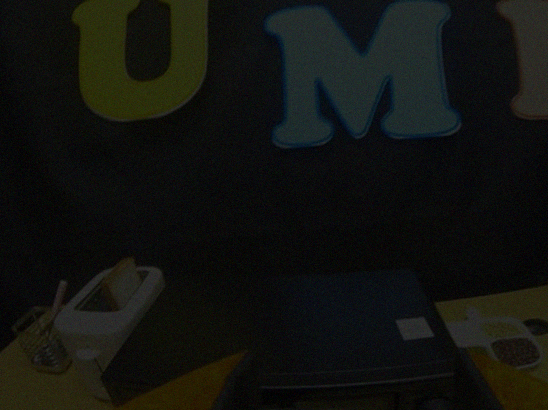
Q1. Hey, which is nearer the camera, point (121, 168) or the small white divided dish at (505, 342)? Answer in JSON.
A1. {"value": "small white divided dish at (505, 342)"}

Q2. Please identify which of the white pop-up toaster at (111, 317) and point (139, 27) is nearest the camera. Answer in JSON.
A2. {"value": "white pop-up toaster at (111, 317)"}

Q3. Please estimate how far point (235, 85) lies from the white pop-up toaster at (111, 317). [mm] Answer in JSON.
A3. {"value_mm": 506}

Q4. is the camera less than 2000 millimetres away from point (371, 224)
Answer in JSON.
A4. {"value": true}

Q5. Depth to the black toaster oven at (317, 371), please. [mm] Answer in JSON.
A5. {"value_mm": 303}

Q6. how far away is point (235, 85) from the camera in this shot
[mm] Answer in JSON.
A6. {"value_mm": 730}

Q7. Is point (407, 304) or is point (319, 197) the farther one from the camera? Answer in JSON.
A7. {"value": "point (319, 197)"}

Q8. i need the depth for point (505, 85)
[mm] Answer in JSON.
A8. {"value_mm": 694}

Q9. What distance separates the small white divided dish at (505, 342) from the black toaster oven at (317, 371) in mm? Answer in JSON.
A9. {"value_mm": 385}

